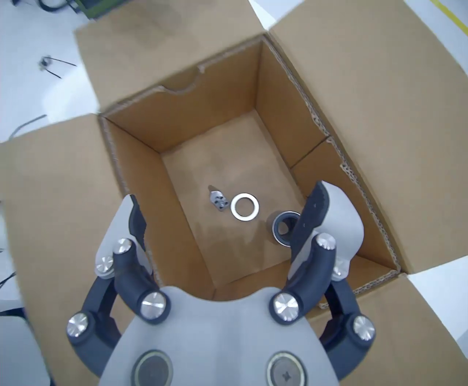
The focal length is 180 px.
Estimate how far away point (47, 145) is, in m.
0.197
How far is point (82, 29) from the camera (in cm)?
22.4
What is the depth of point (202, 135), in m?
0.362
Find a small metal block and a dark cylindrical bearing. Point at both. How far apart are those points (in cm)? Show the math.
Small metal block: at (218, 200), depth ≈ 32.3 cm
Dark cylindrical bearing: at (282, 227), depth ≈ 32.1 cm
Offset across the image ≈ 12.9 cm
Depth offset = 32.3 − 32.1 = 0.2 cm
Total distance = √(offset across the image² + depth offset²) = √(12.9² + 0.2²) = 12.9 cm
